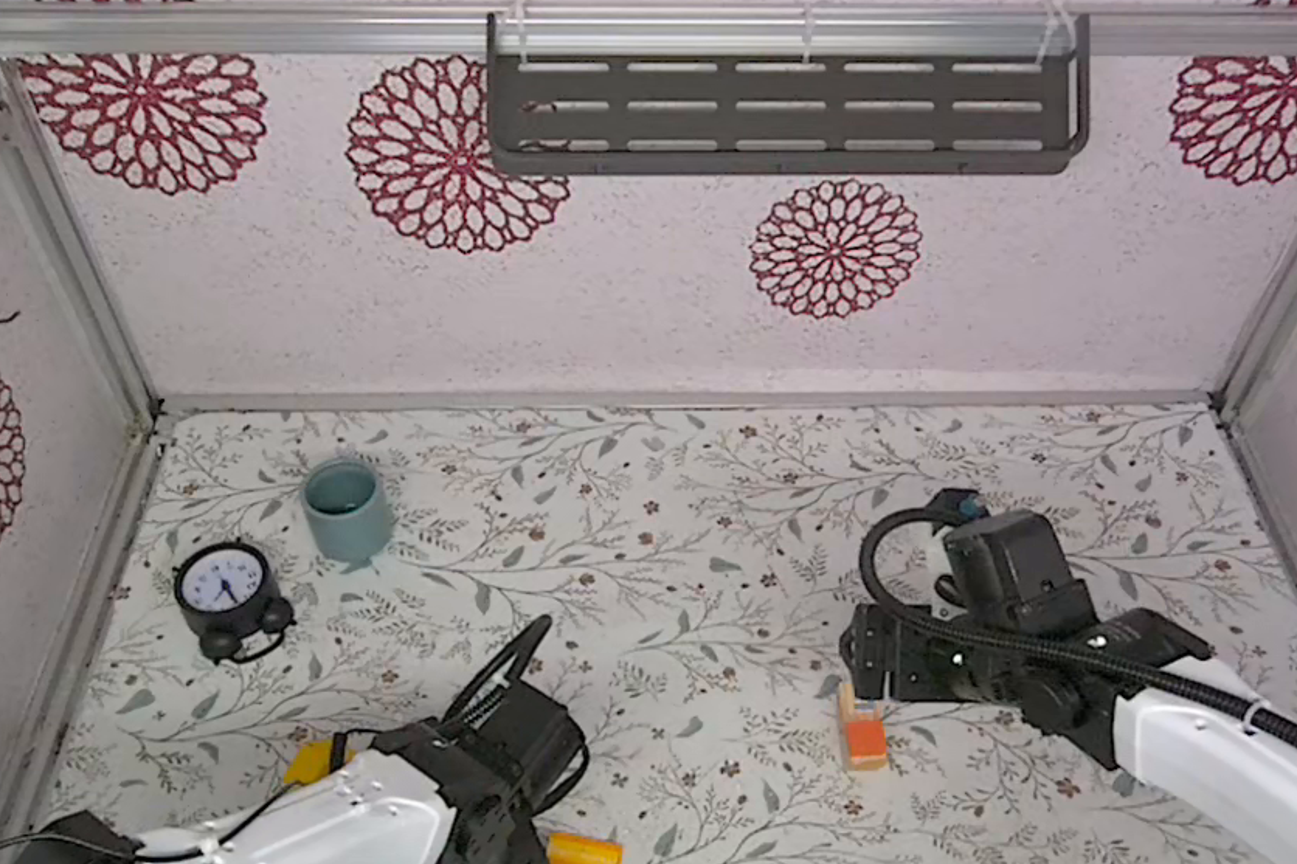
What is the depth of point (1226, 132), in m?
1.051
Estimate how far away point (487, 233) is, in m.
1.129
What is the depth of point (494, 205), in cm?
110.2
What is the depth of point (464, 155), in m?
1.065
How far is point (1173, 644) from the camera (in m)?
0.616
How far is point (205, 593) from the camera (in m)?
1.050
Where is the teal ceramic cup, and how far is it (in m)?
(349, 501), 1.105 m
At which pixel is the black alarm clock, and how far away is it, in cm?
(227, 591), 104.9 cm
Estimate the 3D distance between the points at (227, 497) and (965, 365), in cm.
79.1
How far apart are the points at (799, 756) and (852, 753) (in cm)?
5.2
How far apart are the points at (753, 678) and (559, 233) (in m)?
0.470
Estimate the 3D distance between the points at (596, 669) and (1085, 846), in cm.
43.0
